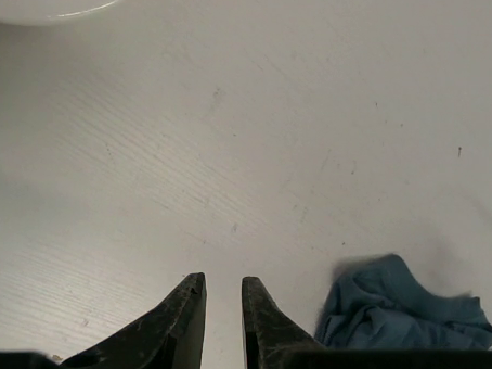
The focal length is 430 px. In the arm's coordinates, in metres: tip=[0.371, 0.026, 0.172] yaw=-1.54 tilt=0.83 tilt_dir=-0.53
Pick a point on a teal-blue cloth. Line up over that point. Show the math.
Teal-blue cloth: at (377, 308)
Spot straight below the gripper: (113, 219)
Offset right in the image ≈ 0.227 m
Offset up in the image ≈ -0.098 m
Image right, in the arm's axes = (cos(yaw), sin(yaw)) = (cos(-1.54), sin(-1.54)) = (0.031, -1.000)
Image up, in the arm's axes = (-sin(yaw), cos(yaw)) = (1.000, 0.031)
Move = offset right × image right + offset up × image up = 0.227 × (0.031, -1.000) + (-0.098) × (1.000, 0.031) = (-0.091, -0.230) m
Goal = tip + move = (0.371, 0.026) + (-0.091, -0.230) = (0.280, -0.204) m
Length of the move = √((-0.091)² + (-0.230)²) = 0.247 m
Lined up before moving (within 0.02 m)? 0.247 ≥ 0.02, so no
